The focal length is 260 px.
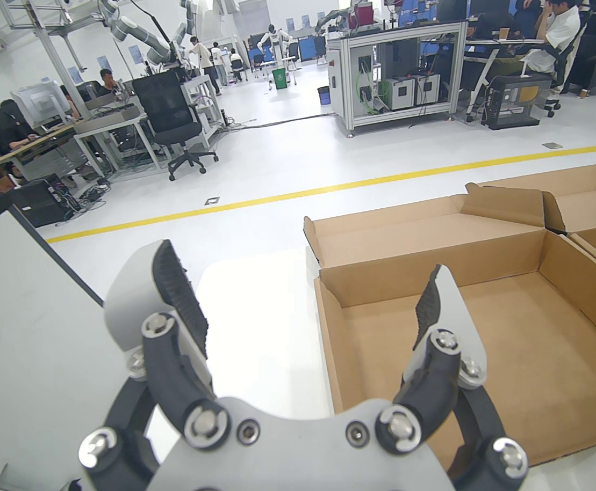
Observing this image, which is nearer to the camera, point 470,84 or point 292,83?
point 470,84

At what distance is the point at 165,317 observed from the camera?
8.7cm

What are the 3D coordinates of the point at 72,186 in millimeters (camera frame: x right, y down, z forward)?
(-3008, -791, 3333)

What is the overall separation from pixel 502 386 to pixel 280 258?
1.215ft

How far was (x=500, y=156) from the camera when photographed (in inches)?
80.45

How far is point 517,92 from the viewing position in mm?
2407

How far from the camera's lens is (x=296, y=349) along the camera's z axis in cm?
34.1

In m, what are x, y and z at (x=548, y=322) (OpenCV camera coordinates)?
(0.301, 0.092, 0.284)

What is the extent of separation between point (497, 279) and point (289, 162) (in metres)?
2.53

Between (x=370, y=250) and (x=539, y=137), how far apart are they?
115.84 inches

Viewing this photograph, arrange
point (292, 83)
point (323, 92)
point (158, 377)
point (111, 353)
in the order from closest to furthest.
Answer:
point (158, 377) → point (111, 353) → point (323, 92) → point (292, 83)

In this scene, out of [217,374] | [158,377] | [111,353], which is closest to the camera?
[158,377]

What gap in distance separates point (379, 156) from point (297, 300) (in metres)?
2.33

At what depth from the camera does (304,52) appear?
563.5 centimetres

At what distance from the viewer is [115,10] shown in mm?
2671

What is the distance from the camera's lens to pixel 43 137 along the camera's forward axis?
2865 mm

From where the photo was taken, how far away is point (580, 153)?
1.89m

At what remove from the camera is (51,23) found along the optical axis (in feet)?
10.26

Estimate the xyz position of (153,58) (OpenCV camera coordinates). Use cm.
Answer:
(-164.4, -214.1, 288.0)

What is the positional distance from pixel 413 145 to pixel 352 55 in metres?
1.11

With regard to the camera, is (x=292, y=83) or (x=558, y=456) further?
(x=292, y=83)

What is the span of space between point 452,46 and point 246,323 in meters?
3.57

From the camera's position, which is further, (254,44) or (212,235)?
(254,44)
